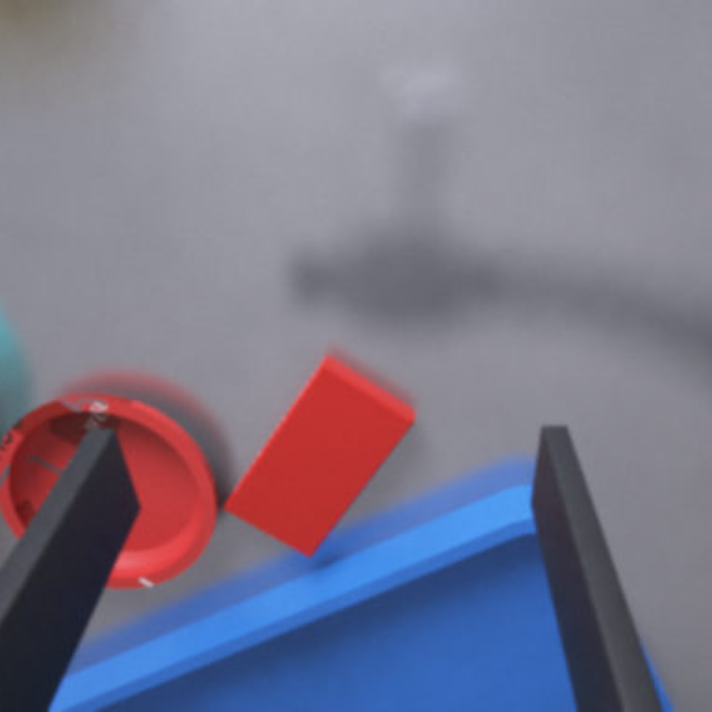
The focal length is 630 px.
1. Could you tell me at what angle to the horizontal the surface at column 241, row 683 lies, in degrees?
0 degrees
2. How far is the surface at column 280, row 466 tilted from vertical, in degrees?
90 degrees
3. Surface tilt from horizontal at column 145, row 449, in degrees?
0 degrees
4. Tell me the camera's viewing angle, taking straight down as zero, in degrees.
21 degrees
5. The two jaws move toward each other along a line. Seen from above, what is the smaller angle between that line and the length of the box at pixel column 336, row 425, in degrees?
55 degrees
